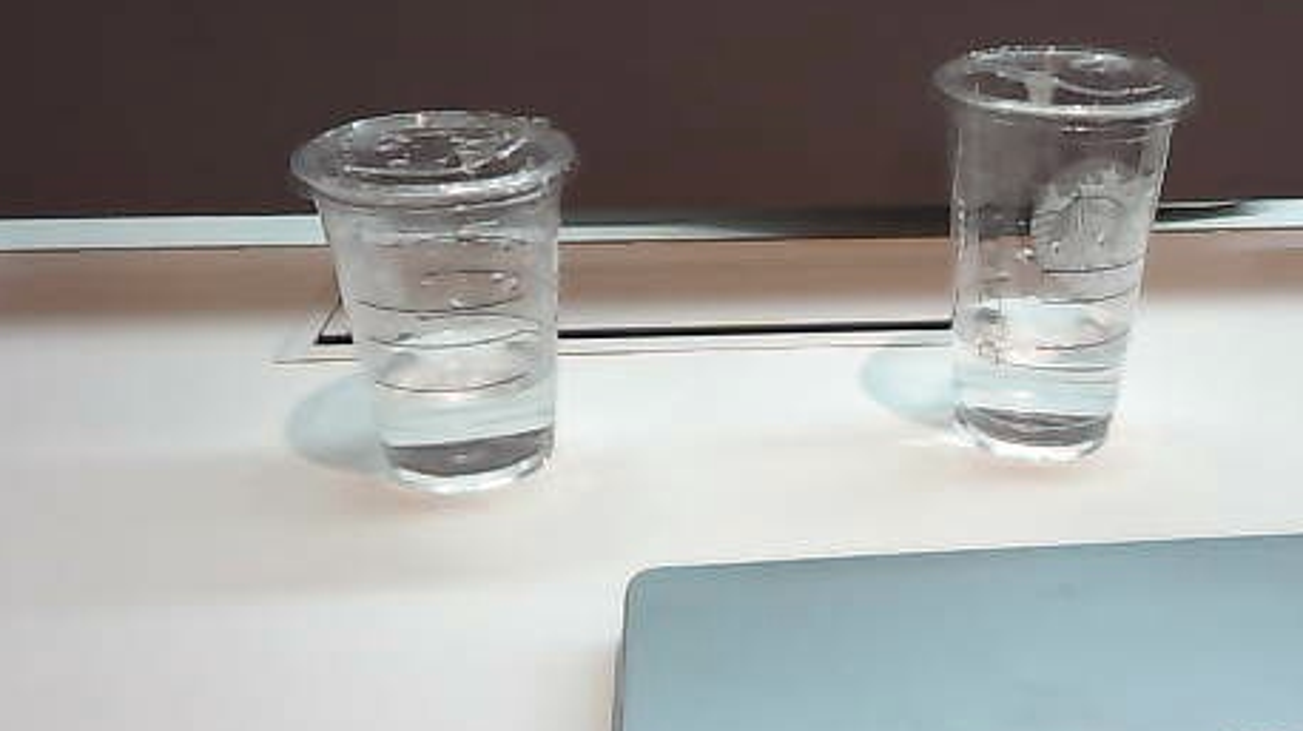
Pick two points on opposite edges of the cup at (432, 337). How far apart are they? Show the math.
Physical size ≈ 14.0 cm
Edge pixels: (432, 112), (432, 490)
Size in pixels = 490 - 112 = 378 px
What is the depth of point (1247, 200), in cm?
76.0
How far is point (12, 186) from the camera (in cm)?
68.5
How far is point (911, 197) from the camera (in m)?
0.734
